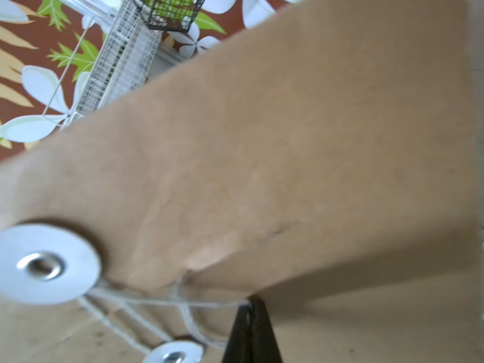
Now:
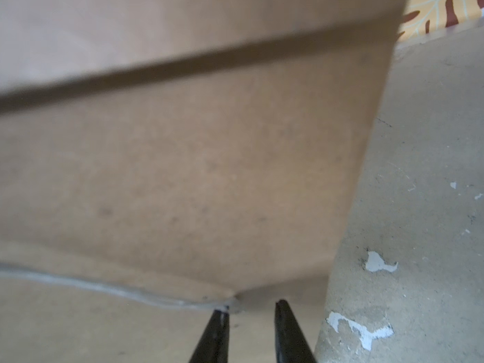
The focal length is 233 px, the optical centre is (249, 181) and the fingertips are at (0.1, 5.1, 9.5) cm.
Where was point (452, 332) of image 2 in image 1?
out of view
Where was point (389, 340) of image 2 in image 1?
out of view
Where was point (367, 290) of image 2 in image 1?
out of view
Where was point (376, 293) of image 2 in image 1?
out of view
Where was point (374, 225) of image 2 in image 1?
out of view
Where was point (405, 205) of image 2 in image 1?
out of view
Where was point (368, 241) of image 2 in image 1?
[482, 218]
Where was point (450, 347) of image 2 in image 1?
out of view
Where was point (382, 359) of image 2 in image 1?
out of view
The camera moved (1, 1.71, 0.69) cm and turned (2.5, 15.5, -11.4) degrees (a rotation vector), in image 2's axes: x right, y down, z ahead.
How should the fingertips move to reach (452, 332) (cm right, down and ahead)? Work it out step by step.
In image 1: out of view, so can't triangulate
Depth by eye ≈ 19.7 cm
Right of the camera ≈ 17.2 cm
Down from the camera ≈ 12.0 cm
Offset = (right, down, depth) - fingertips = (17.2, 12.0, 19.7) - (0.1, 5.1, 9.5) = (17.1, 6.9, 10.2) cm
Between the fingers? no
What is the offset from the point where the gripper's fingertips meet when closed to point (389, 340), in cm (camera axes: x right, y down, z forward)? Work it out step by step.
In image 1: out of view, so can't triangulate
Depth by eye ≈ 21.7 cm
Right of the camera ≈ 13.2 cm
Down from the camera ≈ 13.9 cm
Offset = (right, down, depth) - fingertips = (13.2, 13.9, 21.7) - (0.1, 5.1, 9.5) = (13.1, 8.8, 12.2) cm
Between the fingers? no
